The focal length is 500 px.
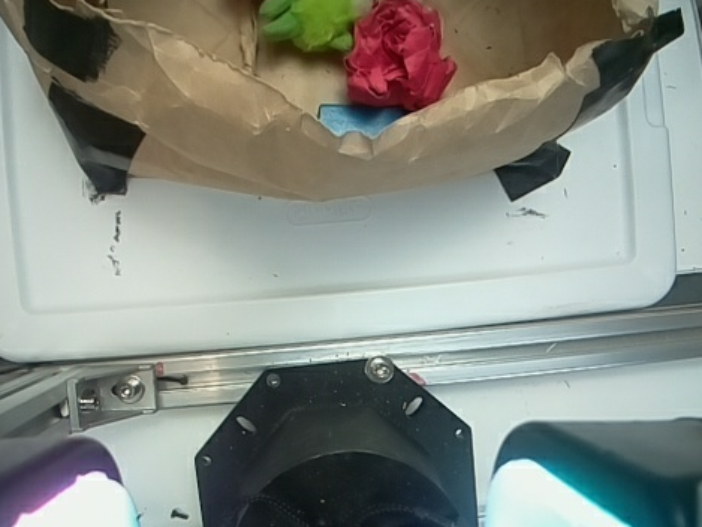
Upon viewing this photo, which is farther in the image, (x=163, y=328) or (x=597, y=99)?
(x=163, y=328)

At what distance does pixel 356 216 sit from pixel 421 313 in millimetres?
71

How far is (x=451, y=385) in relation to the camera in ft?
1.004

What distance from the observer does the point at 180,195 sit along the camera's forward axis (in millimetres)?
300

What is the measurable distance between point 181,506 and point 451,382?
185 mm

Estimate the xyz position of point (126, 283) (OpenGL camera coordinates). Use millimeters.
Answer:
(-138, -12, -293)

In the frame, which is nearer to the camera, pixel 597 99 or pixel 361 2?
pixel 597 99

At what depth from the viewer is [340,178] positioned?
191mm

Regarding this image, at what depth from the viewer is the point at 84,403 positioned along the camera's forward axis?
284 millimetres

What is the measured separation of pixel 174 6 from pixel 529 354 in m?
0.303

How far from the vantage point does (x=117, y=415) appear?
28.5cm

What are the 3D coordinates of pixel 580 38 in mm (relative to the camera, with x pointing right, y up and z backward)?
(124, 122, -278)

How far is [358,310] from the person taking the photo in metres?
0.303

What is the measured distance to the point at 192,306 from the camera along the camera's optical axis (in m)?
0.296

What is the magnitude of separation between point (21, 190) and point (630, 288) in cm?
38.9

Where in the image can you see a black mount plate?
(336,446)

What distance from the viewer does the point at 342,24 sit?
0.913 ft

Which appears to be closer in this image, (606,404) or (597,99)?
(597,99)
